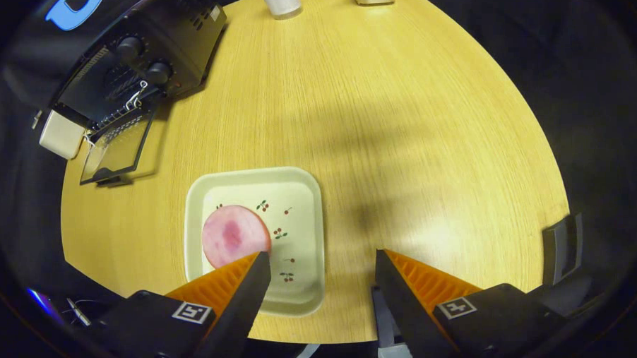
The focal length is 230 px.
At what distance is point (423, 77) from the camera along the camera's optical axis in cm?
21.1

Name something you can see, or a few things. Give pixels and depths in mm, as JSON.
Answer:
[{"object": "food", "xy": [234, 234], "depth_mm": 213}, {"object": "black toaster oven", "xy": [157, 52], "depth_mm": 199}, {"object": "pale square plate", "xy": [298, 197], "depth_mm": 215}, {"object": "round wooden table", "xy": [397, 112], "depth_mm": 210}]

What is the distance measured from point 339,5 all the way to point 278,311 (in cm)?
50.1

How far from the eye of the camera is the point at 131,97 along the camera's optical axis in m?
0.25

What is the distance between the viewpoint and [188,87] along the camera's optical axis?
0.29 m

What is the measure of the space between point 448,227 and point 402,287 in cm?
10.1

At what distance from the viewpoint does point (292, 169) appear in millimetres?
214

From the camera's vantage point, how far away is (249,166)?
242 mm

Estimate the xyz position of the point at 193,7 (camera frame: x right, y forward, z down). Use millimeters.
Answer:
(-201, 222, -306)

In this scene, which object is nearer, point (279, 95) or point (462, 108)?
point (462, 108)

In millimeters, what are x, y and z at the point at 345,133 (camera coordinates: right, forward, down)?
(27, 220, -51)

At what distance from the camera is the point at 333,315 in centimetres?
17.7

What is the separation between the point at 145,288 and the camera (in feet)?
0.79

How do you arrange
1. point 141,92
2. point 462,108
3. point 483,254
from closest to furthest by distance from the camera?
point 483,254
point 462,108
point 141,92

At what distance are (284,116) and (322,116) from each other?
0.148 feet

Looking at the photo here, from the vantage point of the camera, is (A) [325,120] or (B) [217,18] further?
(B) [217,18]

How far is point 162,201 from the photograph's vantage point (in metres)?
0.27

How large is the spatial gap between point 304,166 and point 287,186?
0.090ft
